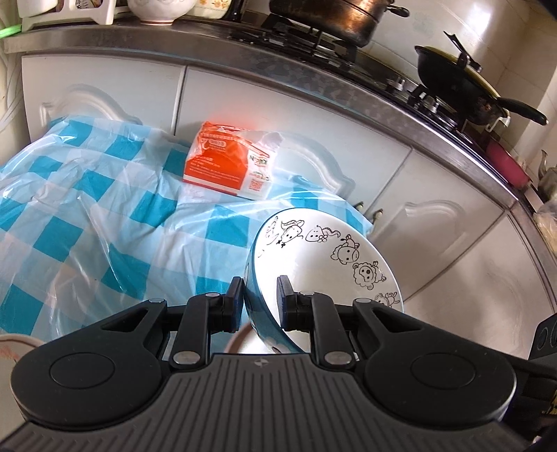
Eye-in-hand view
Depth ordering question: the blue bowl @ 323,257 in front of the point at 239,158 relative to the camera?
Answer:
Yes.
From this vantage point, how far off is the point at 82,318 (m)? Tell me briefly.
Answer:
0.186 metres, roughly.
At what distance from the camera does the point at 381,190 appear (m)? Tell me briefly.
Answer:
Approximately 0.448 metres.
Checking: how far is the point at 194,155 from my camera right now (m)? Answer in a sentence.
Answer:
It's roughly 0.329 metres from the lens.
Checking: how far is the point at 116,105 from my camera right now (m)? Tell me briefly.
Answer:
Looks like 0.347 metres.
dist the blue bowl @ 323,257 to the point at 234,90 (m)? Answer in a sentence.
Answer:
I get 0.274 metres.
